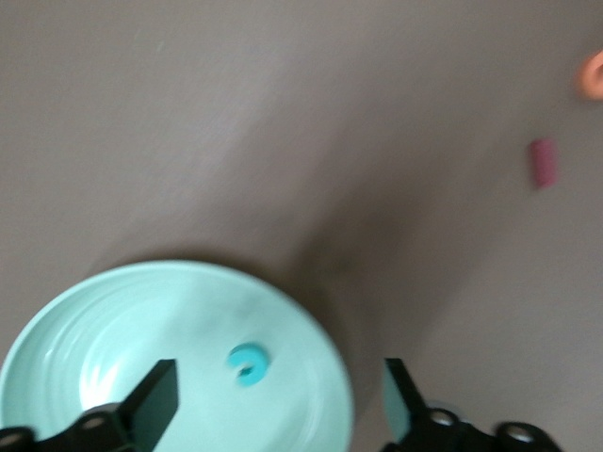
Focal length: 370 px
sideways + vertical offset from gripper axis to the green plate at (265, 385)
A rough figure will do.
Left by 14 millimeters / down by 39 millimeters
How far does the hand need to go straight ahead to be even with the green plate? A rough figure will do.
About 58 millimeters
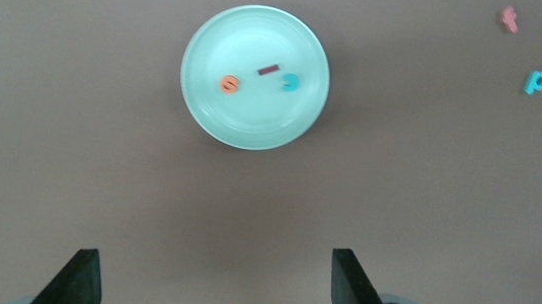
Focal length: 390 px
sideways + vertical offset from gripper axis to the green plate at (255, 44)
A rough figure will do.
Right by 28 millimeters / up by 117 millimeters
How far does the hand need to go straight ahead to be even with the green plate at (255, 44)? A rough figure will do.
About 383 millimeters
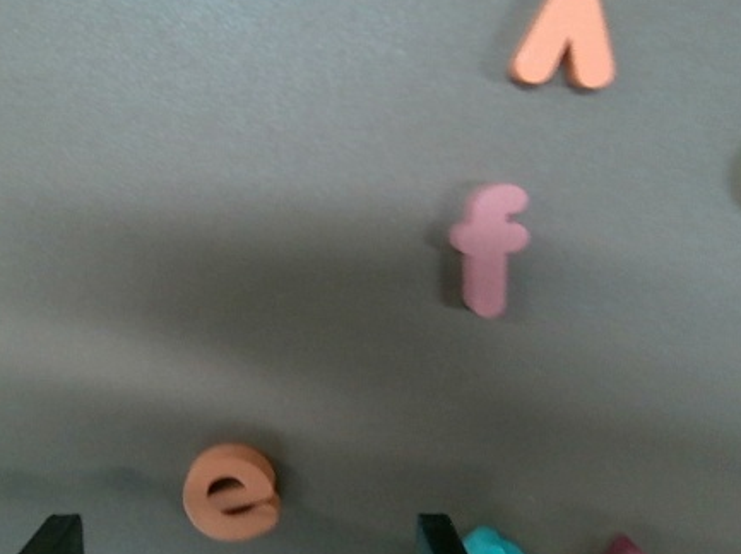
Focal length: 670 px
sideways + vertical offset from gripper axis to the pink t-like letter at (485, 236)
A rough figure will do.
Right by 58 millimeters / up by 74 millimeters
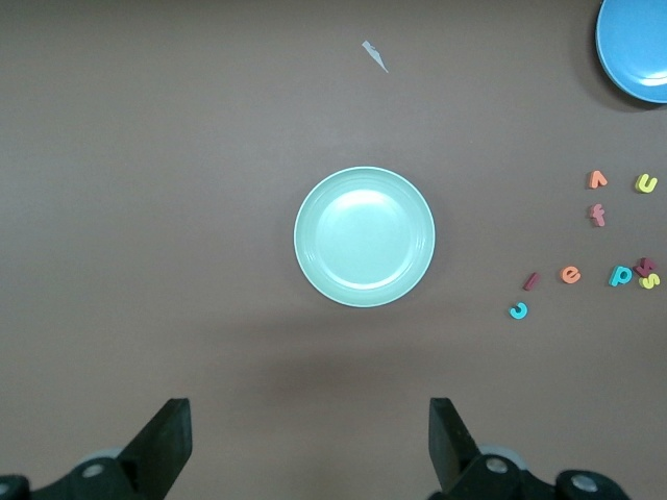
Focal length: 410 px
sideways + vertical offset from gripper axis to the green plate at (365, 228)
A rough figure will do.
Right by 51 millimeters / up by 62 millimeters
